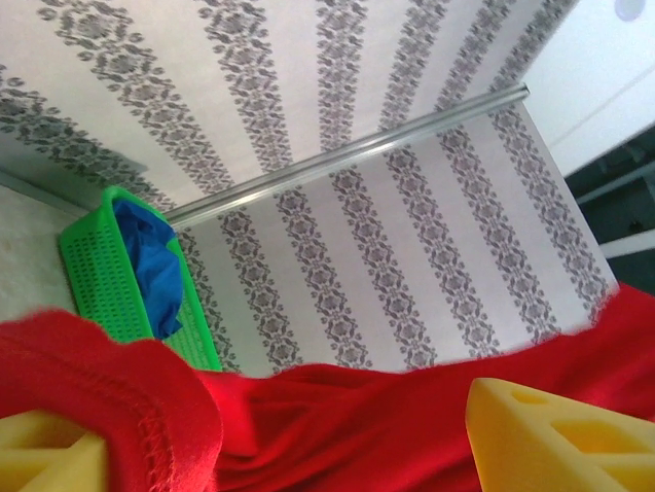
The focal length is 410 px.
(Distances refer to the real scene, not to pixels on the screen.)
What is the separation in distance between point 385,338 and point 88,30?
0.720 meters

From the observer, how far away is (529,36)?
0.766 metres

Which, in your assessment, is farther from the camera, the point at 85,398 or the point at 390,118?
the point at 390,118

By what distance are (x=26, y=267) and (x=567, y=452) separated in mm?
568

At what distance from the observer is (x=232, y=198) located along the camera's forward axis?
891 millimetres

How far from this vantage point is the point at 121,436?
0.222 feet

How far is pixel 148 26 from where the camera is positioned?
415 millimetres

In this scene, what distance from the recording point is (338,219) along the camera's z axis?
907mm

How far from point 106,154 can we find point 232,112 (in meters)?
0.199

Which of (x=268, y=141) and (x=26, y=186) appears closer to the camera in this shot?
(x=26, y=186)

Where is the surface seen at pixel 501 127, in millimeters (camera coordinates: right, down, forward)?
(403, -275, 942)

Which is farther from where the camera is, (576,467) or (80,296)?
(80,296)

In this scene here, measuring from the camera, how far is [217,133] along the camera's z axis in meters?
0.665

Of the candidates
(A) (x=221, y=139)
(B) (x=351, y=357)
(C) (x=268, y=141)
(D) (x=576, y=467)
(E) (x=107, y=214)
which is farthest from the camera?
(B) (x=351, y=357)

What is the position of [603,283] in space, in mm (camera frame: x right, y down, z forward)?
(598, 82, 879)

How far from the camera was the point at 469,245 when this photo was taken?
0.897 meters

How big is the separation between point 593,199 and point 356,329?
7.689ft

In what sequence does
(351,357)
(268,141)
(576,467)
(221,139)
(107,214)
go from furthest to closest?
(351,357)
(268,141)
(221,139)
(107,214)
(576,467)

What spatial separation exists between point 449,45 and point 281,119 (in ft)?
1.025

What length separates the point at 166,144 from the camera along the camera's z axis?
2.083 ft

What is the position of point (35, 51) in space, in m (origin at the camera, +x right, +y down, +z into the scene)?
(-0.286, -0.190, 0.389)

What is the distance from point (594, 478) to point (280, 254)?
33.49 inches

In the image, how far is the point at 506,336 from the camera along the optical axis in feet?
2.835
